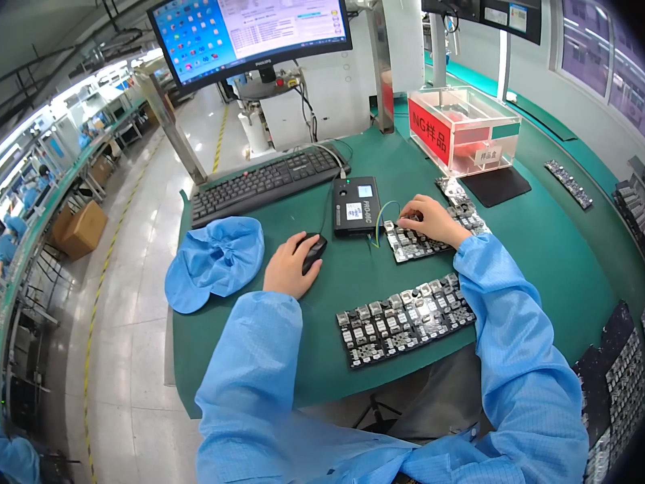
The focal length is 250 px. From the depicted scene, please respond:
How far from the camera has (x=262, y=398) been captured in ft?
1.012

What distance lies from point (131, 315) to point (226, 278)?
56.49 inches

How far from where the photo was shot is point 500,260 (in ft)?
1.140

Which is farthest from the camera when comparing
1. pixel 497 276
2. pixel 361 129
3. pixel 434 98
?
pixel 361 129

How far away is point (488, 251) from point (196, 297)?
0.556m

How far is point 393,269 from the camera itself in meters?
0.441

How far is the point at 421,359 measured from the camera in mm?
339

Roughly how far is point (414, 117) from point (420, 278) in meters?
0.504

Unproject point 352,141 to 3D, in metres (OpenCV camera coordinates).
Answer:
(0.094, -0.302, 0.707)

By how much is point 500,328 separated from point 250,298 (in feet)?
1.349

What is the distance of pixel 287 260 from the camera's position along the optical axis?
0.424 meters

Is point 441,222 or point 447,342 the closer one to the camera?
point 447,342

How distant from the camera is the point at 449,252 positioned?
437 mm

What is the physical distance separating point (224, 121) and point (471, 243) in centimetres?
324.2

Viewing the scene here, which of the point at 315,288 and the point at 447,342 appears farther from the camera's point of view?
the point at 315,288

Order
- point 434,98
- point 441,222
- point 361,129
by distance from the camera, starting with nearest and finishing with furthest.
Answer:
1. point 441,222
2. point 434,98
3. point 361,129

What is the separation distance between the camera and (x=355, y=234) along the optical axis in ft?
1.618

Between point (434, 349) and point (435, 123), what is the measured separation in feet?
1.706

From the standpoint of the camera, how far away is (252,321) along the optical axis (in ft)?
1.185

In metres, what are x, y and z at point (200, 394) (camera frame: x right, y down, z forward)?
(-0.190, 0.246, 0.309)

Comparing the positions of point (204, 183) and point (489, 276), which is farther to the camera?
point (204, 183)

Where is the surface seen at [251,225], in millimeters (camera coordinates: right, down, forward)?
(-152, -36, 521)

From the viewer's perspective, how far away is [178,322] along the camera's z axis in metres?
0.434
